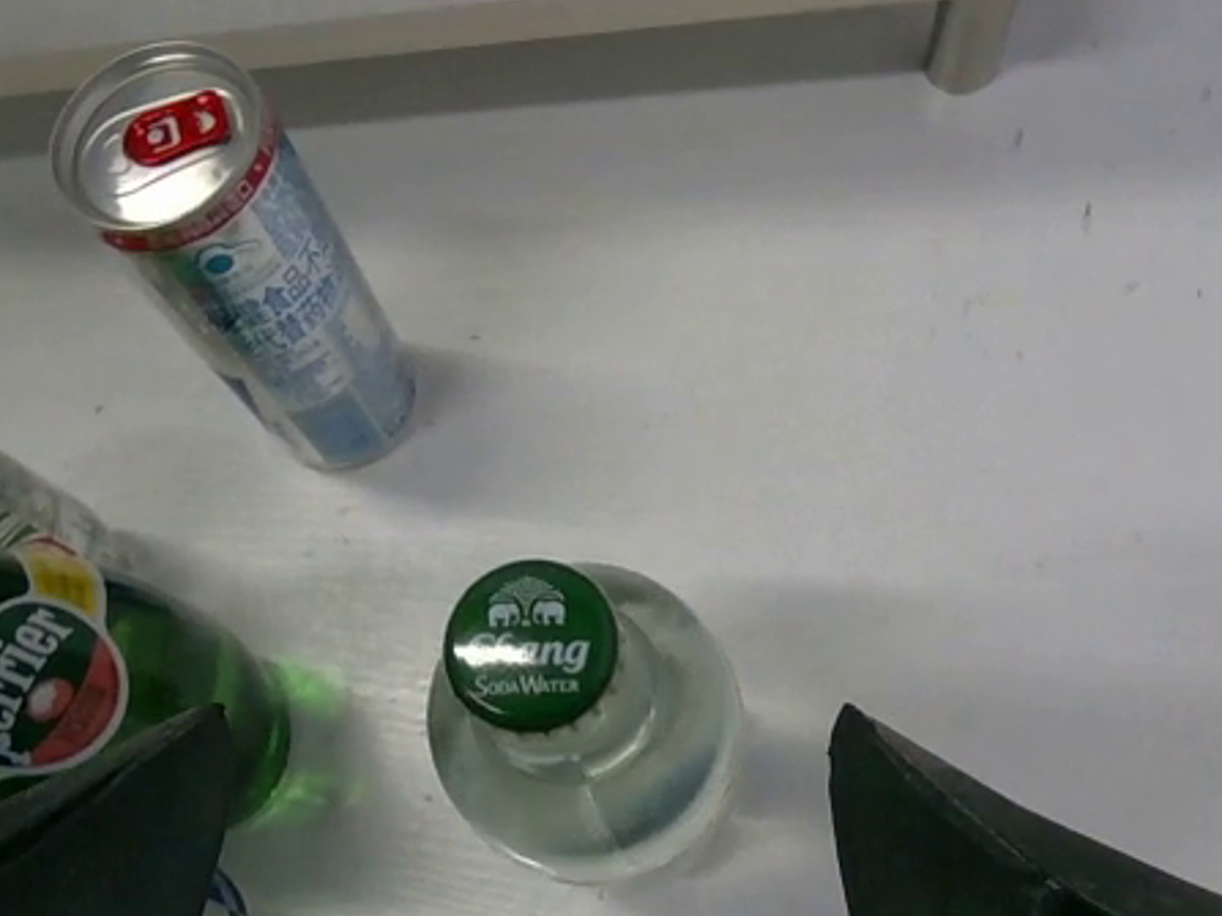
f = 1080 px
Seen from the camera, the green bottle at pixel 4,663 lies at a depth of 216 mm.
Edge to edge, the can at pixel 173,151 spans 47 mm.
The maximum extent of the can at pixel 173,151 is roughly 134 mm.
